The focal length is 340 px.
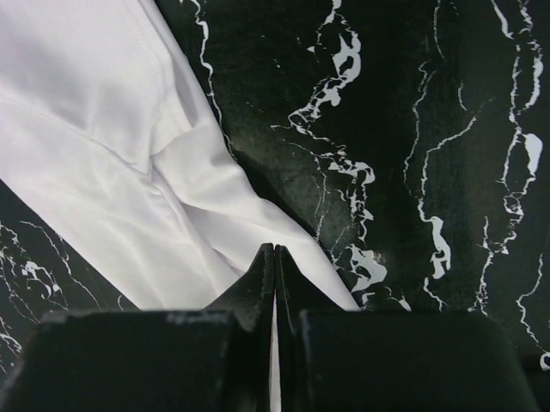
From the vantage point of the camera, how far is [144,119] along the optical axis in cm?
22.9

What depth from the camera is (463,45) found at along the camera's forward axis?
0.19 metres

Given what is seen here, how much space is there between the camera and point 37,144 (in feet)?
0.84

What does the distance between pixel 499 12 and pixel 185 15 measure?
178mm

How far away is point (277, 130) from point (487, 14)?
13.3 centimetres

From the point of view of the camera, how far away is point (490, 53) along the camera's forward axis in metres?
0.18

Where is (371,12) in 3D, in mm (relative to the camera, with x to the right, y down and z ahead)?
(52, -111, 187)

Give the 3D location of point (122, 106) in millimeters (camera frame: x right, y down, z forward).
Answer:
(-106, -71, 227)

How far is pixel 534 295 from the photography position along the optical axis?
0.24m

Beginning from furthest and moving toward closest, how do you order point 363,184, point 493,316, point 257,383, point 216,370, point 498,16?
point 493,316, point 363,184, point 498,16, point 257,383, point 216,370

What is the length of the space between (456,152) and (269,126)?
4.75 inches

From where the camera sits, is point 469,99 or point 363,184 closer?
point 469,99

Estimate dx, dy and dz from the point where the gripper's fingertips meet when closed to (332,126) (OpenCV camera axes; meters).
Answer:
(0.036, -0.073, 0.068)

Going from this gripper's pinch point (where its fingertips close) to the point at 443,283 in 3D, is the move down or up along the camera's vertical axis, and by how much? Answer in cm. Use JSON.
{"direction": "down", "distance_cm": 3.7}

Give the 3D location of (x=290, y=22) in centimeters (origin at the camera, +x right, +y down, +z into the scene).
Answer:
(0.7, -11.0, 19.6)

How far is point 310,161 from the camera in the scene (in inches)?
9.06

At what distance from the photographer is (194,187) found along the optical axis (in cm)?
24.3

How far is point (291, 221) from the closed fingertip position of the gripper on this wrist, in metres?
0.10

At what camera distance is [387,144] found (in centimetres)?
21.6

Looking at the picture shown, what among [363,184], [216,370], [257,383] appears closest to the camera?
[216,370]

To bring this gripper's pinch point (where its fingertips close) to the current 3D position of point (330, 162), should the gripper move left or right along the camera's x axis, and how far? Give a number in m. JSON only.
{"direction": "right", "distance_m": 0.037}

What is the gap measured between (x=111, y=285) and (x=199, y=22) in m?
0.24

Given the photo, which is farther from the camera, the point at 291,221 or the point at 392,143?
the point at 291,221

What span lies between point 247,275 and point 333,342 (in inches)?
2.99

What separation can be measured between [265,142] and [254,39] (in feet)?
0.21

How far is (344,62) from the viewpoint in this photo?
20.0cm

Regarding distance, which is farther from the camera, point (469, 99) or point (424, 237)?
point (424, 237)
